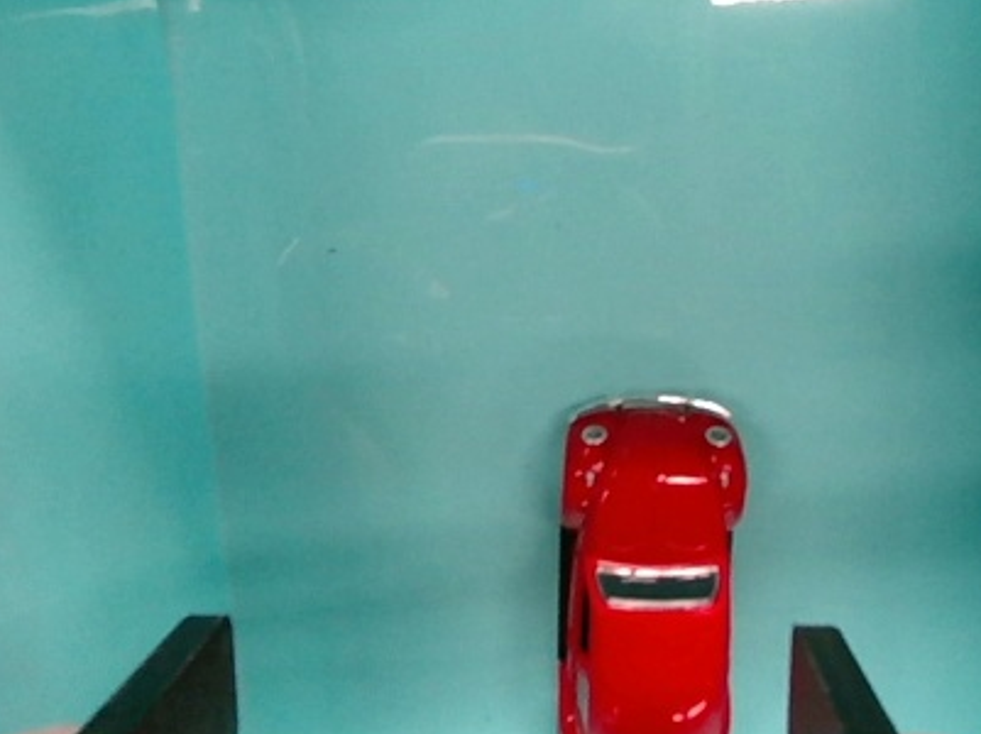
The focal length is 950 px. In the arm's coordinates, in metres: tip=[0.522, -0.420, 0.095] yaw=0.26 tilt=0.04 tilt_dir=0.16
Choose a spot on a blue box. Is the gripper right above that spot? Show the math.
Blue box: pixel (42, 319)
Going straight down, the gripper lands at: (526, 475)
Error right in the image: about -0.090 m
Error up in the image: about 0.054 m
Image right, in the arm's axes = (cos(yaw), sin(yaw)) = (cos(0.26), sin(0.26)) = (0.966, 0.257)
Image up, in the arm's axes = (-sin(yaw), cos(yaw)) = (-0.257, 0.966)
Move = error right * image right + error up * image up = -0.090 * (0.966, 0.257) + 0.054 * (-0.257, 0.966) = (-0.101, 0.029) m
Target = tip + move = (0.522, -0.420) + (-0.101, 0.029) = (0.421, -0.391) m
Distance to move = sqrt((-0.101)^2 + 0.029^2) = 0.105 m
Lined up (within 0.02 m)? 0.105 >= 0.02, so no
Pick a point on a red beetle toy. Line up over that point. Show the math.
Red beetle toy: pixel (649, 622)
Going straight down, the gripper lands at: (526, 475)
Error right in the image: about 0.029 m
Error up in the image: about -0.025 m
Image right, in the arm's axes = (cos(yaw), sin(yaw)) = (cos(0.26), sin(0.26)) = (0.966, 0.257)
Image up, in the arm's axes = (-sin(yaw), cos(yaw)) = (-0.257, 0.966)
Move = error right * image right + error up * image up = 0.029 * (0.966, 0.257) + (-0.025) * (-0.257, 0.966) = (0.034, -0.017) m
Target = tip + move = (0.522, -0.420) + (0.034, -0.017) = (0.556, -0.437) m
Distance to move = sqrt(0.034^2 + (-0.017)^2) = 0.038 m
Lined up before moving (within 0.02 m)? 0.038 >= 0.02, so no
